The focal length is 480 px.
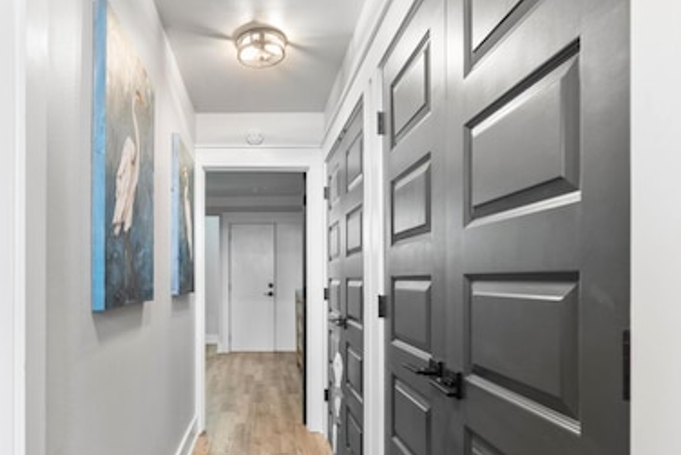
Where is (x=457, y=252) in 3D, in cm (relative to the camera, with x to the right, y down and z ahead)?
(28, 7, 128)

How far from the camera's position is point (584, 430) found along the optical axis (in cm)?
78

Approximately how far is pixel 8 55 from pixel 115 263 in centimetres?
72

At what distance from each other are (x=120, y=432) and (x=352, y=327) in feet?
4.60

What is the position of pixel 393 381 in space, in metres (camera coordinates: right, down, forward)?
(0.20, 0.61, 1.88)

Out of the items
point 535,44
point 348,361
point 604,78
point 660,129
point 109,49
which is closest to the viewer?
point 660,129

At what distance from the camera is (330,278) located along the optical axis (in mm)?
3483

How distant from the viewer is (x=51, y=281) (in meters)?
1.04

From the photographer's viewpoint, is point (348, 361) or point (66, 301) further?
point (348, 361)

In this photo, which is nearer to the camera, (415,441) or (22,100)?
(22,100)

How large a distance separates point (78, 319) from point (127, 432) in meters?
0.66

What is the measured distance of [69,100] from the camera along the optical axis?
1222mm

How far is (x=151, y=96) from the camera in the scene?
78.4 inches

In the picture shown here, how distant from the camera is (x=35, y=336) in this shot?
2.92 feet

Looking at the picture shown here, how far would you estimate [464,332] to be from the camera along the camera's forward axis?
1.23 m

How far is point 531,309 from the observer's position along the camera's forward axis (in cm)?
94

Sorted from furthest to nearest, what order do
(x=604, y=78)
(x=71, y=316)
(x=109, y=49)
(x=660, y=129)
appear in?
(x=109, y=49), (x=71, y=316), (x=604, y=78), (x=660, y=129)

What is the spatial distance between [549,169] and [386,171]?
1.13 metres

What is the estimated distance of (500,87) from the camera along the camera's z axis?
1.09 meters

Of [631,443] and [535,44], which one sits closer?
[631,443]

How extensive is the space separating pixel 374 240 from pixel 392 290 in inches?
12.2

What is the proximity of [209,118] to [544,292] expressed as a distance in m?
3.22

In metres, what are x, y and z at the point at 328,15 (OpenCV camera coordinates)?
(-0.08, -1.02, 2.46)
